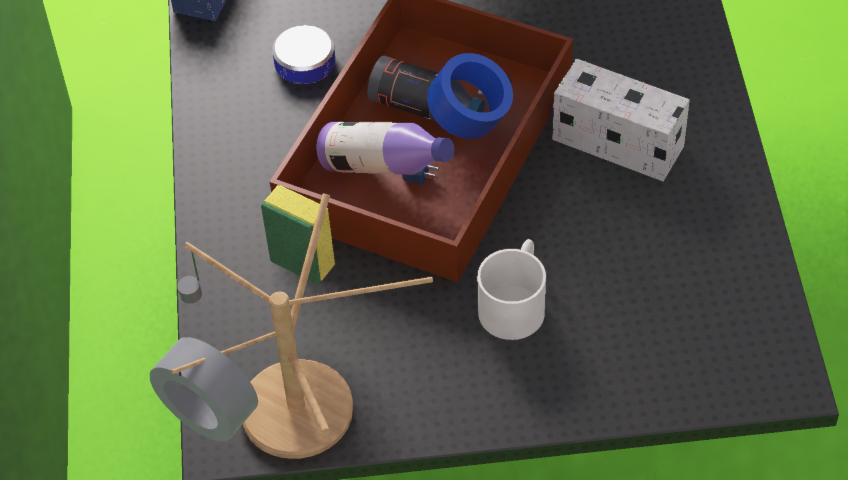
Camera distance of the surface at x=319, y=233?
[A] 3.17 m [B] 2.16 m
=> [B]
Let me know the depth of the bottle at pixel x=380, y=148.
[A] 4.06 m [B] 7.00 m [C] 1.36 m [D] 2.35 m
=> [D]
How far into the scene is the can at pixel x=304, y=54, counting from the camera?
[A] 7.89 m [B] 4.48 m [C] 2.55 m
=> [C]
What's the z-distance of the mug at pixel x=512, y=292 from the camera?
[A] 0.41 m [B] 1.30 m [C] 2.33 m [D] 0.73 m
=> [C]
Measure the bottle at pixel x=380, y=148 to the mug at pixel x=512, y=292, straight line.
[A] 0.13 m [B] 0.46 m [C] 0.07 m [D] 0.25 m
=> [D]
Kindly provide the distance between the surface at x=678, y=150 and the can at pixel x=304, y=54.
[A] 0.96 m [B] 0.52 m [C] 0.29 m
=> [B]
